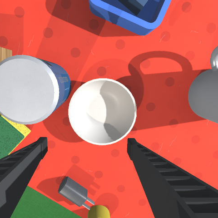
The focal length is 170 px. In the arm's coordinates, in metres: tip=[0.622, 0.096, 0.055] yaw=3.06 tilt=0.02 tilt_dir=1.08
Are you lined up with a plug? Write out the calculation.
Plug: at (74, 192)
Going straight down, the gripper lands at: (90, 113)
Error right in the image: about -0.024 m
Error up in the image: about -0.134 m
Image right, in the arm's axes = (cos(yaw), sin(yaw)) = (cos(3.06), sin(3.06)) = (-0.997, 0.082)
Image up, in the arm's axes = (-sin(yaw), cos(yaw)) = (-0.082, -0.997)
Move = error right * image right + error up * image up = -0.024 * (-0.997, 0.082) + (-0.134) * (-0.082, -0.997) = (0.035, 0.132) m
Target = tip + move = (0.622, 0.096) + (0.035, 0.132) = (0.657, 0.228) m
Distance to move = sqrt(0.035^2 + 0.132^2) = 0.137 m
Lined up (within 0.02 m)? 0.137 >= 0.02, so no
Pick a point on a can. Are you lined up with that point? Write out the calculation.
Can: at (28, 88)
Going straight down, the gripper lands at: (90, 113)
Error right in the image: about -0.063 m
Error up in the image: about 0.048 m
Image right, in the arm's axes = (cos(yaw), sin(yaw)) = (cos(3.06), sin(3.06)) = (-0.997, 0.082)
Image up, in the arm's axes = (-sin(yaw), cos(yaw)) = (-0.082, -0.997)
Move = error right * image right + error up * image up = -0.063 * (-0.997, 0.082) + 0.048 * (-0.082, -0.997) = (0.059, -0.053) m
Target = tip + move = (0.622, 0.096) + (0.059, -0.053) = (0.681, 0.043) m
Distance to move = sqrt(0.059^2 + (-0.053)^2) = 0.079 m
Lined up (within 0.02 m)? 0.079 >= 0.02, so no
